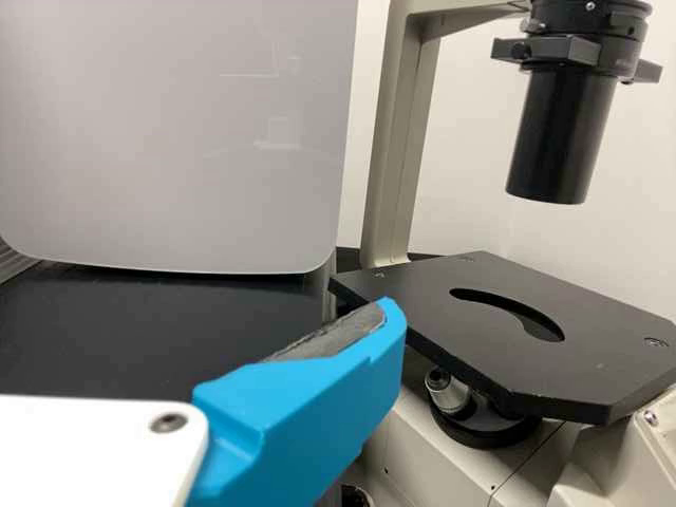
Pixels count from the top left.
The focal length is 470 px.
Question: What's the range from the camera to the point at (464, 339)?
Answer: 24.3 centimeters

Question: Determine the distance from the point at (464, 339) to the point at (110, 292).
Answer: 26.3 centimeters

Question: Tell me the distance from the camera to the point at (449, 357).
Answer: 22.8 centimeters

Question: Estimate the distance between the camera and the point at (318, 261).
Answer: 38.0 centimeters

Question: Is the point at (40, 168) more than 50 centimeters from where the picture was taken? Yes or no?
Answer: no

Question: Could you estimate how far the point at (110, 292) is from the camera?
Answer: 36.0 centimeters

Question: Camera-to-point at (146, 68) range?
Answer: 32.5 centimeters

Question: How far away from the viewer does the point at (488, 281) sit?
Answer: 33.8 centimeters

